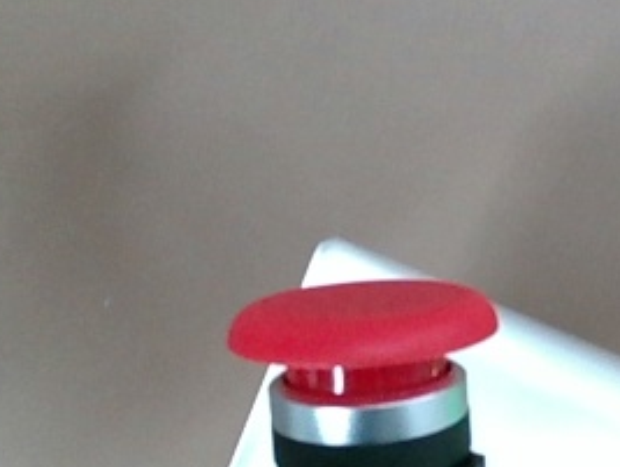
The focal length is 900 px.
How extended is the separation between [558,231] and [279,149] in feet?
0.473

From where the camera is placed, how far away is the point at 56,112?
1.561ft

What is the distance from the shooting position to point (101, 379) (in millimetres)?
494

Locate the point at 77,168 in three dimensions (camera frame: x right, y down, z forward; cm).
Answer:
(-11.4, -3.2, 47.8)

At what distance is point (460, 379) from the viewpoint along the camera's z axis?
0.131 m

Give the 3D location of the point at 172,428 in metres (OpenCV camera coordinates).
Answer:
(-0.072, 0.105, 0.492)

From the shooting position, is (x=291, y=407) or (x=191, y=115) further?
(x=191, y=115)

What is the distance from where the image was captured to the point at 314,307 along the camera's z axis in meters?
0.136

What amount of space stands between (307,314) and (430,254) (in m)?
0.325

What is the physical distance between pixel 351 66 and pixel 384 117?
1.13 inches

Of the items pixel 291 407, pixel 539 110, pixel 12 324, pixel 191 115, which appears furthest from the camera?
pixel 12 324

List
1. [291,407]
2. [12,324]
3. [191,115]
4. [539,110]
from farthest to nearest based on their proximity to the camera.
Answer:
[12,324] → [191,115] → [539,110] → [291,407]

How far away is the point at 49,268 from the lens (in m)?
0.489

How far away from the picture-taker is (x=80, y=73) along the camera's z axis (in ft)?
1.544

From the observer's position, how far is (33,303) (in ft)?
1.619

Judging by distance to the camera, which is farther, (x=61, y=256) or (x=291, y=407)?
(x=61, y=256)

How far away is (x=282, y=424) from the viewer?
13.2 cm

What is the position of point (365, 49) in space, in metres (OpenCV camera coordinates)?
(0.028, -0.088, 0.442)

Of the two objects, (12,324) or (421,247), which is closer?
(421,247)

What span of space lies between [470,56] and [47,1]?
206mm

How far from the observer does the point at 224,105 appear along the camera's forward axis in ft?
1.509

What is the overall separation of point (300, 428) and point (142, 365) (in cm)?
37.3

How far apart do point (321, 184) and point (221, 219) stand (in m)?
0.054
